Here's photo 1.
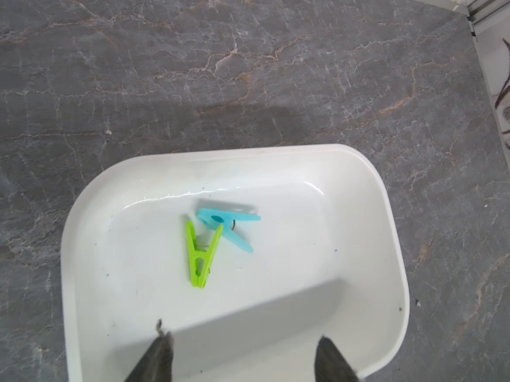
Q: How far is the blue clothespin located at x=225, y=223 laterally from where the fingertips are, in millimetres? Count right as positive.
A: -12
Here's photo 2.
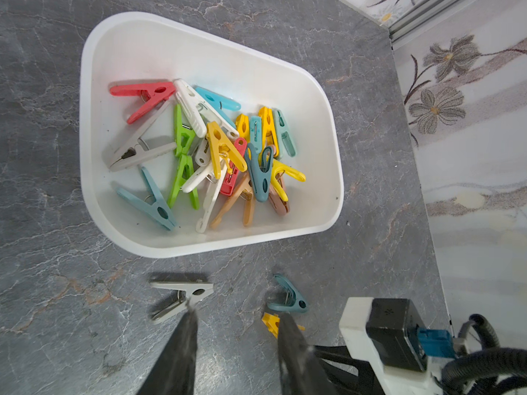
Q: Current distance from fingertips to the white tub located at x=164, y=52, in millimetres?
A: 196
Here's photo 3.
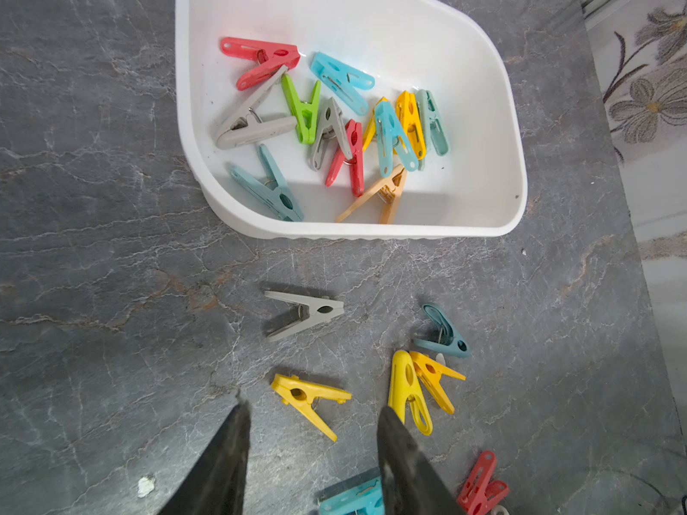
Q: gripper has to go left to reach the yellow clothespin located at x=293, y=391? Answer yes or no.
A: Yes
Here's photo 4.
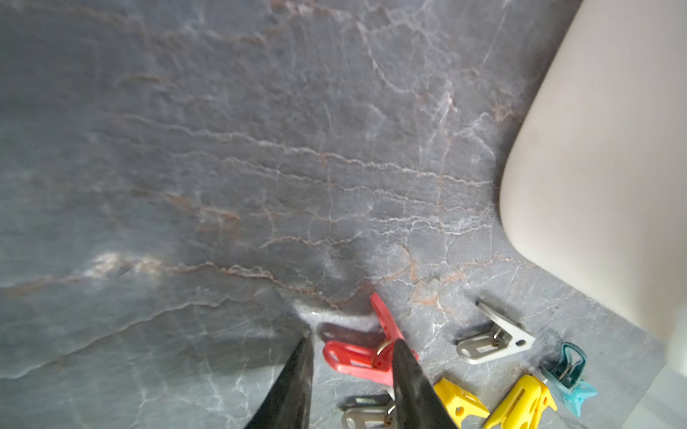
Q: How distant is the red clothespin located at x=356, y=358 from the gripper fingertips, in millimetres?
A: 8
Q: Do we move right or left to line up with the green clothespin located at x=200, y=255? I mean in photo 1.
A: left
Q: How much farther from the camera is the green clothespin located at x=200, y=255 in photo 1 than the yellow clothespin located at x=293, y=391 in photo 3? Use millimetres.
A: 38
